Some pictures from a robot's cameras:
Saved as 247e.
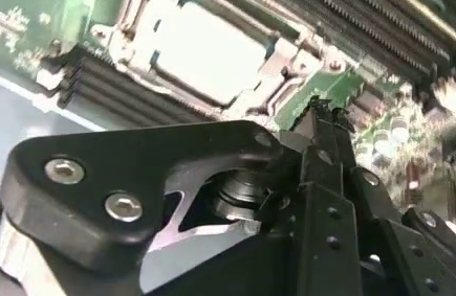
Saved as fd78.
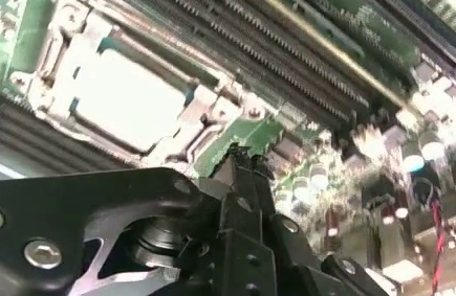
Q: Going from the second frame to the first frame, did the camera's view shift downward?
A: yes
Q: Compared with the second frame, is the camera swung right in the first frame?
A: no
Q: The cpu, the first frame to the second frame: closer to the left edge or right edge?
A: left edge
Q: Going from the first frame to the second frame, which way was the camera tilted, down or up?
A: up
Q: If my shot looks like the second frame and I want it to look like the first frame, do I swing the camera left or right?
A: left
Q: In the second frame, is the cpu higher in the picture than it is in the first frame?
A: no
